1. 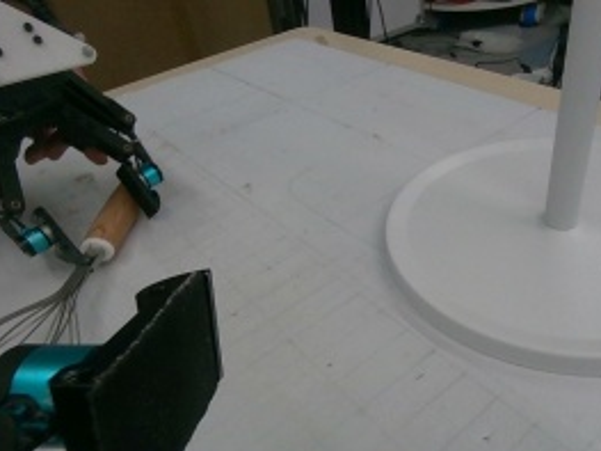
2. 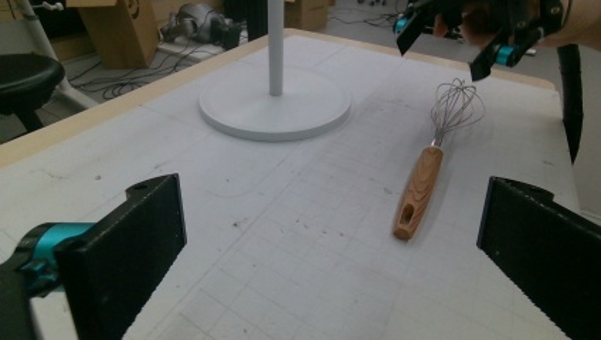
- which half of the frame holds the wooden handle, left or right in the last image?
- right
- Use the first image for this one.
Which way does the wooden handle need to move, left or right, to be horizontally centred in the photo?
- right
